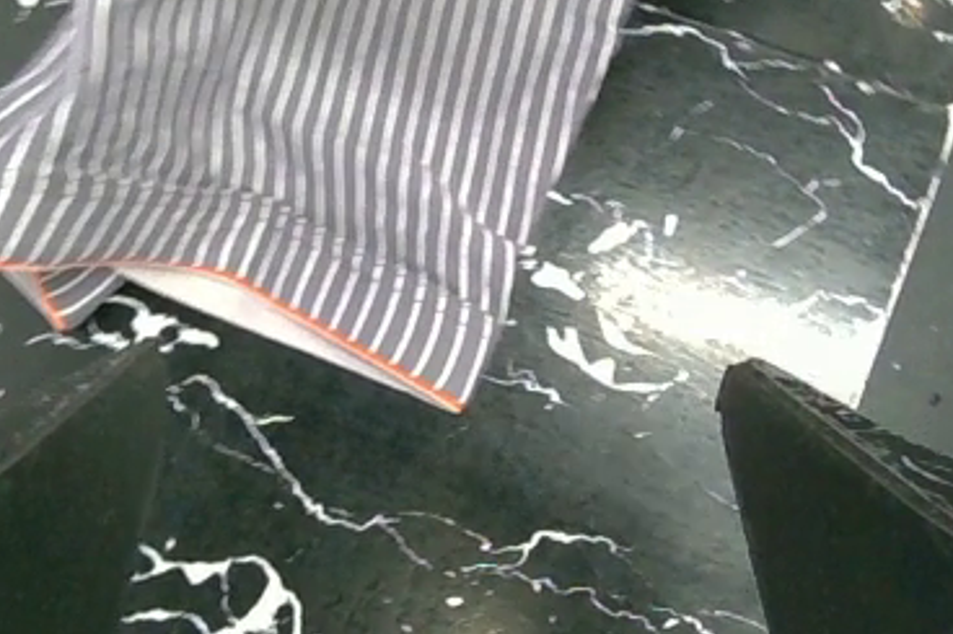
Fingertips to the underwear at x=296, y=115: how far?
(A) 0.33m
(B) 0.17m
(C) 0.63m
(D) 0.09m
(B) 0.17m
